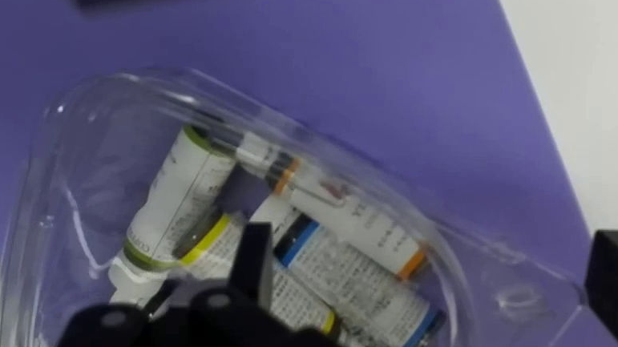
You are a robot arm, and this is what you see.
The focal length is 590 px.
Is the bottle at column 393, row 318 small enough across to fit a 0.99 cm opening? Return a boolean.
False

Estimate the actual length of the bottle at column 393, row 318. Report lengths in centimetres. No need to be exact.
8 cm

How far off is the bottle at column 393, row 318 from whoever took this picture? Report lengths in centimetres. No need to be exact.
21 cm

